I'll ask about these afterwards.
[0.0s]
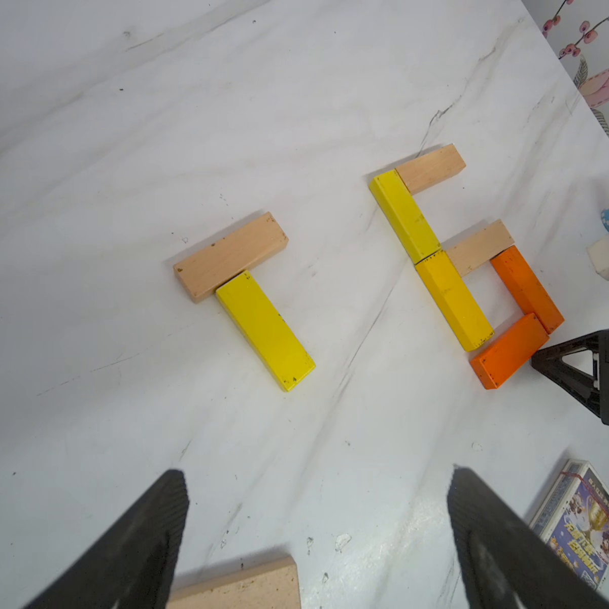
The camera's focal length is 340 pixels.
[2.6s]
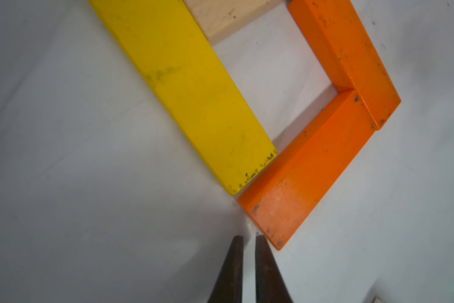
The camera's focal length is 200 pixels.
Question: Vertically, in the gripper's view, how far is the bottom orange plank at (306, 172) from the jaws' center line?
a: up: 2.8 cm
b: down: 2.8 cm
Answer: a

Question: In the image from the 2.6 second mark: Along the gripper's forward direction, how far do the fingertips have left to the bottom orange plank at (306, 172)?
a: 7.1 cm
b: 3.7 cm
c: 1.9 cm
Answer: c

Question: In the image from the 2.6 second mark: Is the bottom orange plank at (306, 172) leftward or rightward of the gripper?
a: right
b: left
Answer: a

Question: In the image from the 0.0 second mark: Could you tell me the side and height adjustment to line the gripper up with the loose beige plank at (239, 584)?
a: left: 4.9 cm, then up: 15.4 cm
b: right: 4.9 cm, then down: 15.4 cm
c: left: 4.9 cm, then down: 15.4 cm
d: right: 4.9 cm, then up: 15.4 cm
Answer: c

